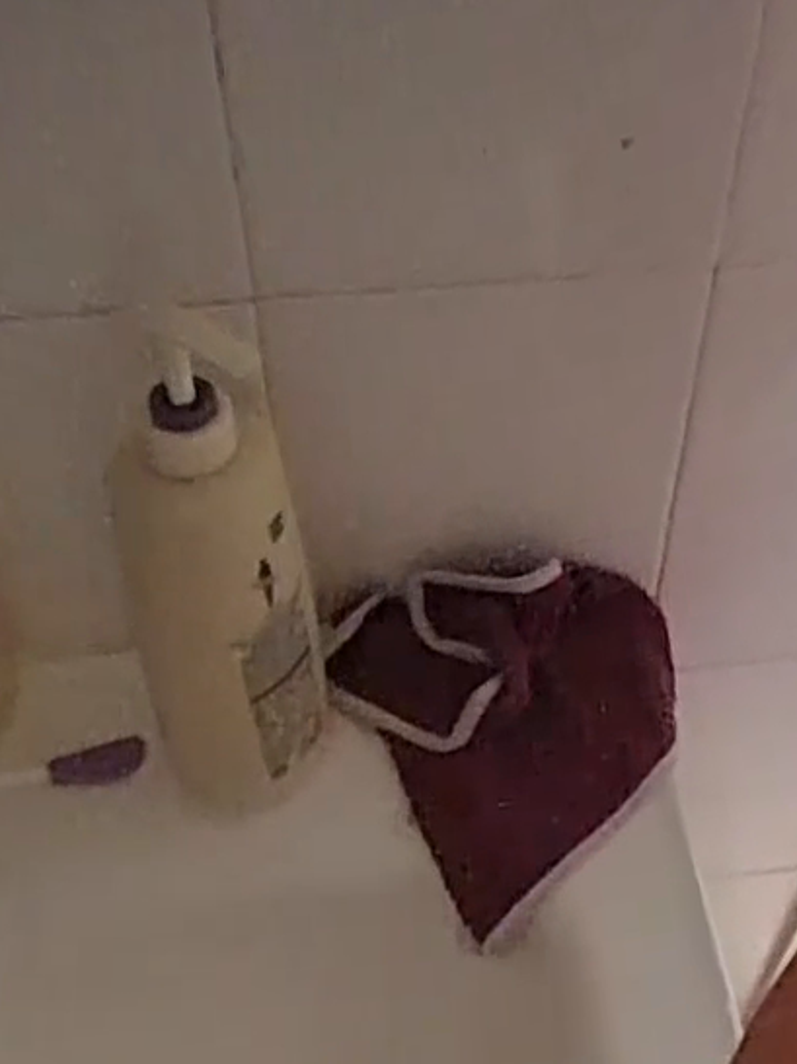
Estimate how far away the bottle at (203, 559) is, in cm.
52.2
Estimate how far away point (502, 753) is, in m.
0.587
